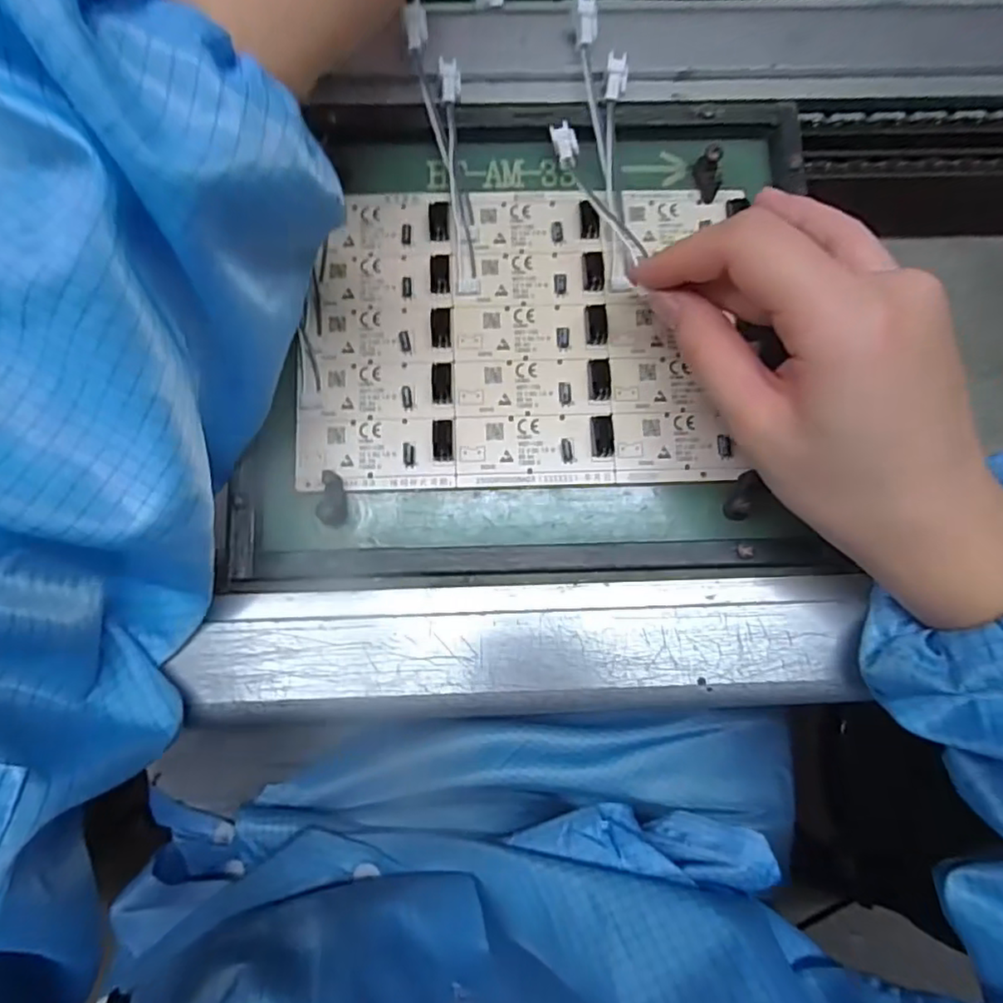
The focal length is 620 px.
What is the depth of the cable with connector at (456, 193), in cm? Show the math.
Edge pixels: (446, 60), (468, 295)
Actual size ~ 10.0 cm
Apparent size = sqrt((468 - 446)**2 + (295 - 60)**2) = 236 px
Distance from the camera = focal length * actual size / apparent size = 620 * 10.0 / 236 = 26.3 cm
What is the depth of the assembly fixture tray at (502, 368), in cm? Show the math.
Edge pixels: (227, 565), (853, 569)
Actual size ~ 26.0 cm
Apparent size = sqrt((853 - 227)**2 + (569 - 565)**2) = 626 px
Distance from the camera = focal length * actual size / apparent size = 620 * 26.0 / 626 = 25.8 cm
